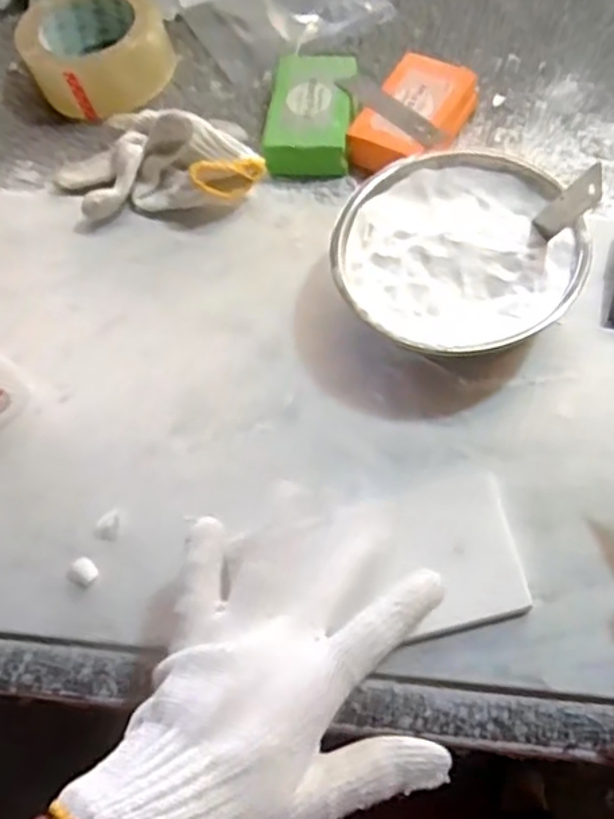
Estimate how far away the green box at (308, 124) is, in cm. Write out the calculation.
Opposite edges: (311, 55), (310, 178)
True span ≈ 9.1 cm
Span in the image = √((311 − 310)² + (178 − 55)²) = 123 px
Focal length ≈ 750 px
Distance from the camera = focal length × true span ÷ span in the image = 750 × 9.1 ÷ 123 = 55.5 cm
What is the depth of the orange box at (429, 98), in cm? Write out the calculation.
Opposite edges: (457, 64), (368, 173)
True span ≈ 10.2 cm
Span in the image = √((457 − 368)² + (173 − 64)²) = 141 px
Distance from the camera = focal length × true span ÷ span in the image = 750 × 10.2 ÷ 141 = 54.3 cm
